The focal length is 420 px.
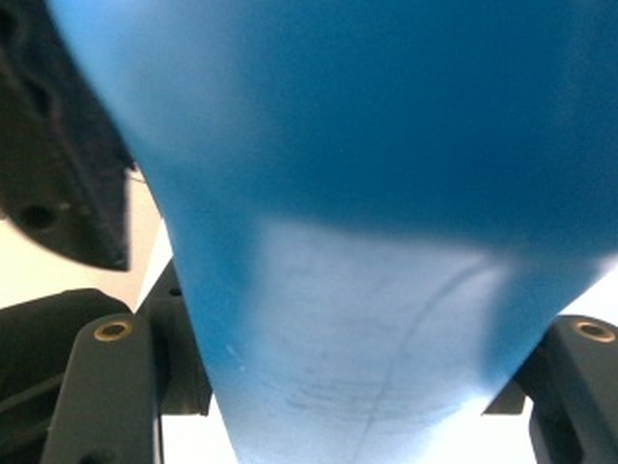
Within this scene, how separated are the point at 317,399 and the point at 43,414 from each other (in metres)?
0.04

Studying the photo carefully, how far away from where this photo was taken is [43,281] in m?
1.06

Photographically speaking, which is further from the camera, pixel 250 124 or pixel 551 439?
pixel 551 439

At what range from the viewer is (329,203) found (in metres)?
0.04

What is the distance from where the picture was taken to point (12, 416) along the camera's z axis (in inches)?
2.43

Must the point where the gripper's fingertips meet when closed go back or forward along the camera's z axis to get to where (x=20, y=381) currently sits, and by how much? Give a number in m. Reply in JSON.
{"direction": "forward", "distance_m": 0.229}

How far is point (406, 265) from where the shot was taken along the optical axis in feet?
0.15

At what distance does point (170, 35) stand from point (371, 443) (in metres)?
0.08

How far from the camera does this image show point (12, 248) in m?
1.12

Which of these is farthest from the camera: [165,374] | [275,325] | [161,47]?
[165,374]

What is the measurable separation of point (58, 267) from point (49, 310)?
808 millimetres

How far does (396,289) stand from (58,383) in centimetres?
5.8

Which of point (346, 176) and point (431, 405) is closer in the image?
point (346, 176)

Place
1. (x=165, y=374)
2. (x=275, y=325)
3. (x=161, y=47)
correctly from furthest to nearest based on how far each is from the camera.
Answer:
(x=165, y=374)
(x=275, y=325)
(x=161, y=47)

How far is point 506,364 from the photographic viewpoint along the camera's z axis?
67 mm

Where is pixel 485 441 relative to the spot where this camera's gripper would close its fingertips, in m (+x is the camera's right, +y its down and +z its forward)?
(0.117, 0.136, 0.177)

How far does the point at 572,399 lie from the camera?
6.4cm

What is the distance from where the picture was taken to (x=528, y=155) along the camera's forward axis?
3.8 cm

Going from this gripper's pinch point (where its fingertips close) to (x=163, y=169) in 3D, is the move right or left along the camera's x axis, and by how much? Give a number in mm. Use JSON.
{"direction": "left", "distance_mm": 18}

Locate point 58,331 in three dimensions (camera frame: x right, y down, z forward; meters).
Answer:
(-0.239, 0.095, 0.386)

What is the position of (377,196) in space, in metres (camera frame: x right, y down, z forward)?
(0.006, -0.003, 0.040)

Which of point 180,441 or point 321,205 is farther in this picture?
point 180,441

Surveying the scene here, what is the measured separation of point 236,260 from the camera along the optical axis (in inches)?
1.93

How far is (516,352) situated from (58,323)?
0.43 meters

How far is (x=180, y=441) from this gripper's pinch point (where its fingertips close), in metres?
0.22

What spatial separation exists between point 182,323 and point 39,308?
412 mm

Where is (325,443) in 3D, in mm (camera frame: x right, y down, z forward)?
(3, 41, 81)
